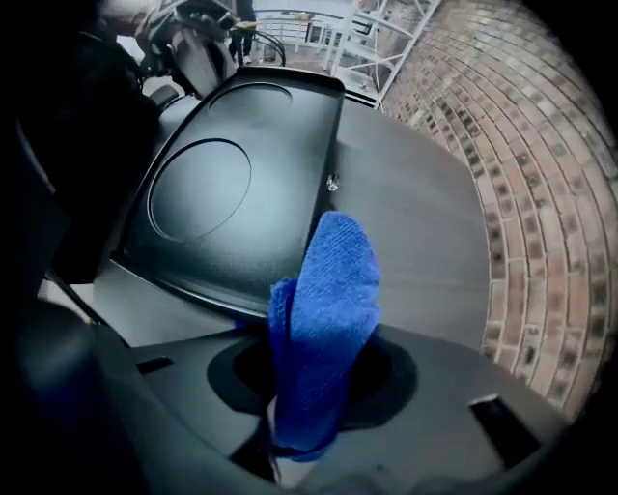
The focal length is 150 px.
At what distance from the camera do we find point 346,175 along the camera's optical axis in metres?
0.187

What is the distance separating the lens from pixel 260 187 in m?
0.098

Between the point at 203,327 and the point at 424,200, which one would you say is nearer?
the point at 203,327

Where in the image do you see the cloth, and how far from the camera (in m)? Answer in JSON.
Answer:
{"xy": [333, 291], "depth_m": 0.073}

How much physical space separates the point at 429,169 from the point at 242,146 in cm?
32.3

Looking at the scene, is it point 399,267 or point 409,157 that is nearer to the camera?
point 399,267

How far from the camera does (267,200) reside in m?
0.097

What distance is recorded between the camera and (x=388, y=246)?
175mm

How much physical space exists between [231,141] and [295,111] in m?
0.066

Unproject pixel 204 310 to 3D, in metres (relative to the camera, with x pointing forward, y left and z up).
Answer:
(0.131, 0.116, -0.073)

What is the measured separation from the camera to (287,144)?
0.104 metres

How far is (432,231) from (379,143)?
0.173m

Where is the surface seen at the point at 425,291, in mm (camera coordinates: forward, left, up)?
(172, -165, -68)

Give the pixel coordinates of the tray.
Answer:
(232, 184)

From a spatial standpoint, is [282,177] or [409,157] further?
[409,157]

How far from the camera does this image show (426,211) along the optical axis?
199 millimetres

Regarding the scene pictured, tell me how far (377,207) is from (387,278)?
0.310 feet

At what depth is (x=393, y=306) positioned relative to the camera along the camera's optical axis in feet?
0.529

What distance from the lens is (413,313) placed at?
0.163 m
